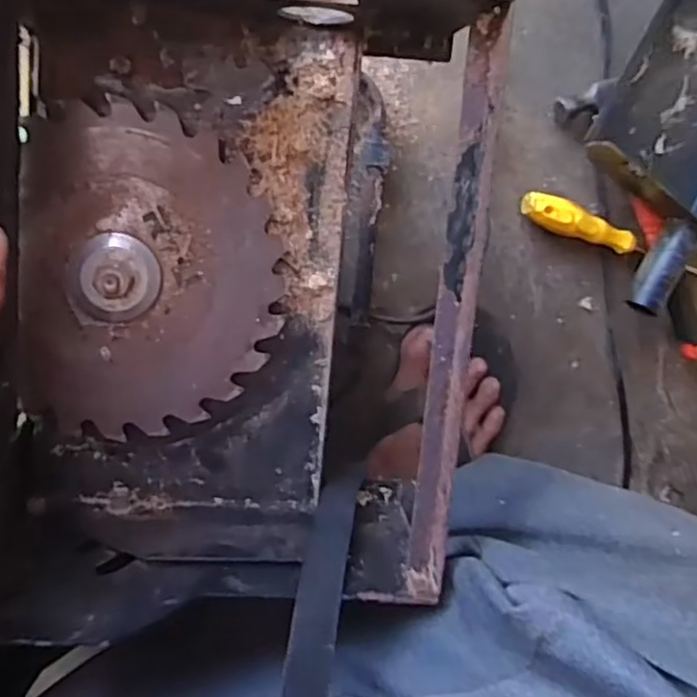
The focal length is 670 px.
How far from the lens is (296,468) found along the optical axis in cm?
43.9

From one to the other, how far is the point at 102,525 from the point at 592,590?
267 mm

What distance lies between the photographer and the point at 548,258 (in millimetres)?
627

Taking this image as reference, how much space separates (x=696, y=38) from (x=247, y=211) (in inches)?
16.94

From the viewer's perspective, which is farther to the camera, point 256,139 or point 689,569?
point 256,139

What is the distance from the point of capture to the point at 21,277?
35.6cm

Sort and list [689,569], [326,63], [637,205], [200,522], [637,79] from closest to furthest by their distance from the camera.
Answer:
1. [689,569]
2. [326,63]
3. [200,522]
4. [637,79]
5. [637,205]

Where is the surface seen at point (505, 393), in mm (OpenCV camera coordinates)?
(146, 40, 655)

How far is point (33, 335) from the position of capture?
367 millimetres

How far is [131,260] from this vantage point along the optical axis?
36.0 centimetres

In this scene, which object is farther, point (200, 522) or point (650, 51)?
point (650, 51)

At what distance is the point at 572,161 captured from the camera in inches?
23.58

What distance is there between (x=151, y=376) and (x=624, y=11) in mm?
491

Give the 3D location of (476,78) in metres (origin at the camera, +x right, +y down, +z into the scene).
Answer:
(0.063, -0.133, 0.322)

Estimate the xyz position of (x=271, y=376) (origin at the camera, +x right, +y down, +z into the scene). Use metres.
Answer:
(-0.049, 0.016, 0.420)

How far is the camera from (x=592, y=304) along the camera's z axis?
642 millimetres

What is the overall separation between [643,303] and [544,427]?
0.513ft

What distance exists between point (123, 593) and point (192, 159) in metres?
0.231

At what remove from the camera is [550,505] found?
40.3 cm

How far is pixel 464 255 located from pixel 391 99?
0.917 ft

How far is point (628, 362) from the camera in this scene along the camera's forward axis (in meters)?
0.655

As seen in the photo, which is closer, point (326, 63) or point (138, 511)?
point (326, 63)

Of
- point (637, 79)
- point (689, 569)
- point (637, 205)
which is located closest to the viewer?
point (689, 569)
